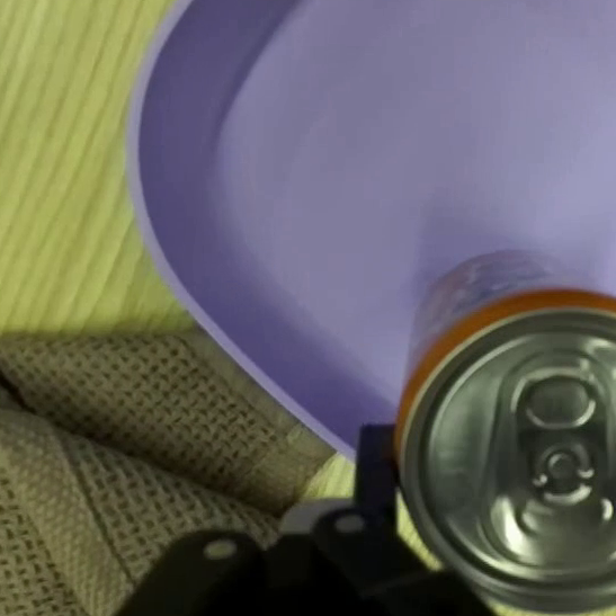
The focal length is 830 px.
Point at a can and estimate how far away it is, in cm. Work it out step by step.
Position in the image: (559, 418)
Endpoints: (531, 609), (591, 290)
Apparent size = sqrt((591 - 531)**2 + (609 - 290)**2) = 325 px
Physical size ~ 5.7 cm
Depth = focal length * physical size / apparent size = 830 * 5.7 / 325 = 14.6 cm
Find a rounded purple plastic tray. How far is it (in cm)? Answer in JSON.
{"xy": [384, 131], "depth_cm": 25.3}
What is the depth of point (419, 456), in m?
0.146
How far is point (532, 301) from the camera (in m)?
0.142
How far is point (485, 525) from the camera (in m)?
0.147
